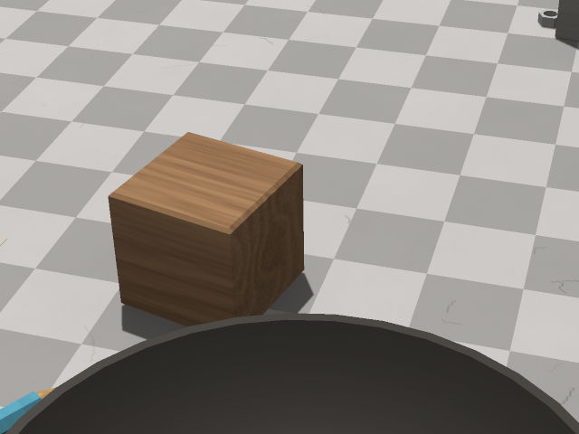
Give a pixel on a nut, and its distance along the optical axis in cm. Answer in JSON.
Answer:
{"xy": [547, 18], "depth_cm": 55.5}

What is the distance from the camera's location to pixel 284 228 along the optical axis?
0.377m

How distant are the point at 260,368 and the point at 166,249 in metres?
0.056

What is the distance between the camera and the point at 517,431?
302mm

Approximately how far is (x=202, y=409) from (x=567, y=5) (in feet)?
0.986

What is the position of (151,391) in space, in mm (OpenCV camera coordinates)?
(-37, 47, 318)

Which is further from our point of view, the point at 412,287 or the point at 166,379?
the point at 412,287

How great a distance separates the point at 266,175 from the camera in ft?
1.211

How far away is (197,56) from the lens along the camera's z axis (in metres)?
0.538

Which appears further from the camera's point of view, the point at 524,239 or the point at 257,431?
the point at 524,239

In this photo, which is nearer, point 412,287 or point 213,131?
point 412,287

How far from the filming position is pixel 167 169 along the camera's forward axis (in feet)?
1.225

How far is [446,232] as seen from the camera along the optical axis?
41.9 cm

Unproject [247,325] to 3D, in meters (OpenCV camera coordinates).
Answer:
(-0.012, 0.030, 0.325)

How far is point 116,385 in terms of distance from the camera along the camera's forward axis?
31.3cm

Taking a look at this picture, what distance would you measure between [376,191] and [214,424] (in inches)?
5.81

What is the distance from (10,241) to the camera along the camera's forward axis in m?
0.419

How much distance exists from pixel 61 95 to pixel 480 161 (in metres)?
0.183
